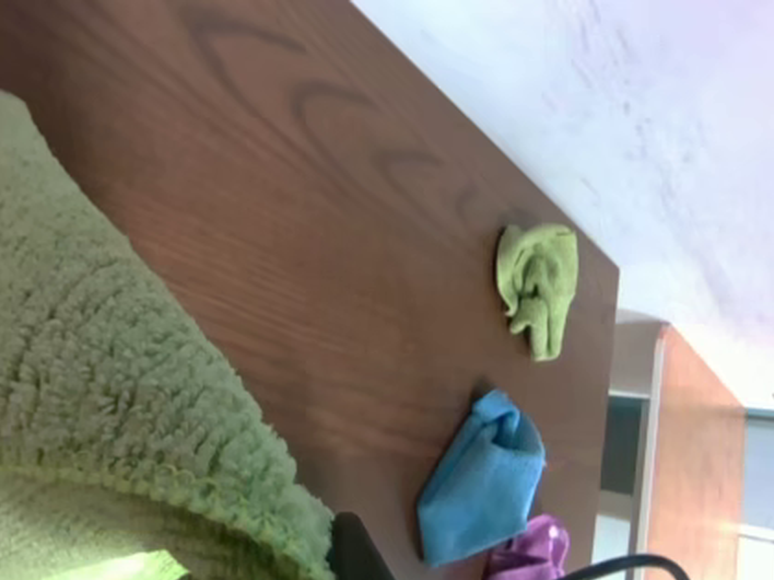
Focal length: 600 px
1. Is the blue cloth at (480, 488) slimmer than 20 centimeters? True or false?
true
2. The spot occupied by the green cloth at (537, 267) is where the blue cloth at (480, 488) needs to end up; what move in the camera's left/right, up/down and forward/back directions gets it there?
right 9.7 centimeters, up 21.6 centimeters, forward 11.7 centimeters
